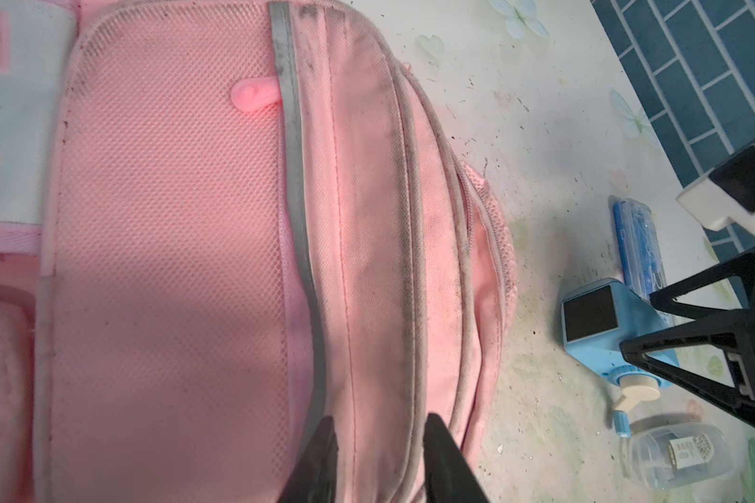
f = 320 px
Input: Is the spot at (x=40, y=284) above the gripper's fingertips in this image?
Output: yes
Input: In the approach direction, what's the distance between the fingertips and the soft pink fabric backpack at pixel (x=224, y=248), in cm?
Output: 5.9 centimeters
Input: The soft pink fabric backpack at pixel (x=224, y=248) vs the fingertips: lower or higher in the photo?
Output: higher
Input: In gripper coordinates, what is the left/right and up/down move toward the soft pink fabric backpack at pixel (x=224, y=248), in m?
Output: left 0.063 meters and up 0.027 meters
